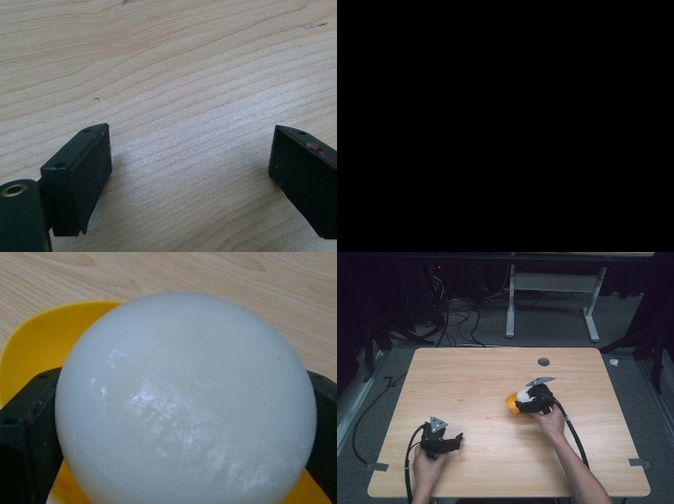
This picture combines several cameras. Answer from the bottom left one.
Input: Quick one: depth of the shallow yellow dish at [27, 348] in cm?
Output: Around 9.4 centimetres.
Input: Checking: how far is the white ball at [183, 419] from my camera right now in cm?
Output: Around 6.6 centimetres.
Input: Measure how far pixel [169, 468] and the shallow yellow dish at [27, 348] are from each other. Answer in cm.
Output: Around 6.1 centimetres.
